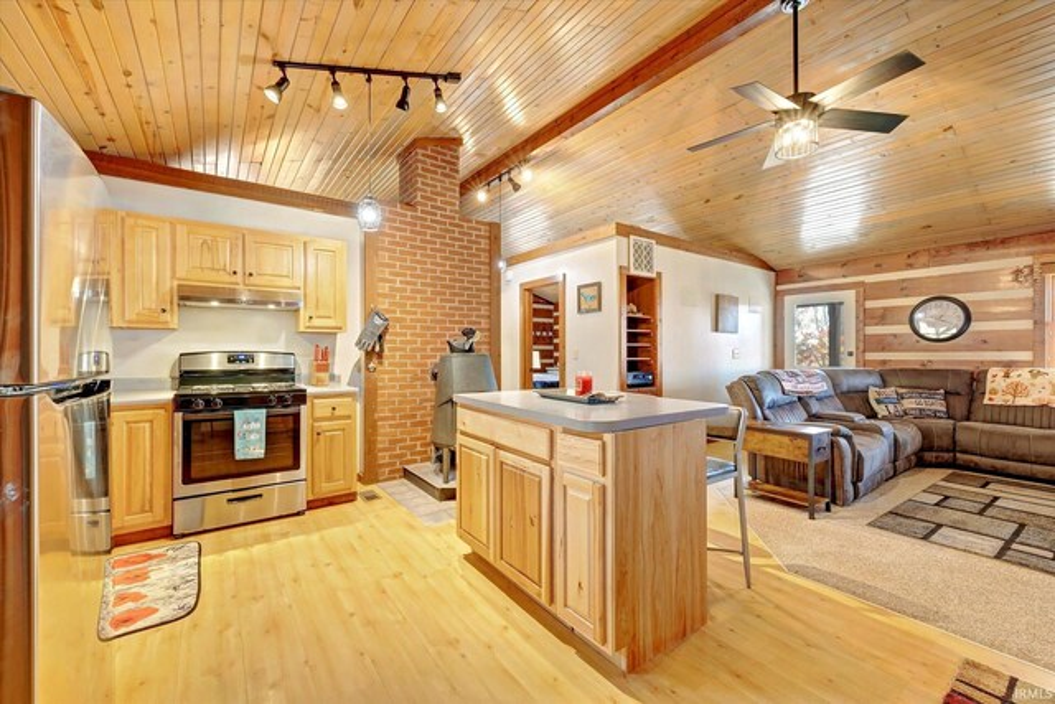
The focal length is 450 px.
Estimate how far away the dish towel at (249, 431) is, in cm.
307.6
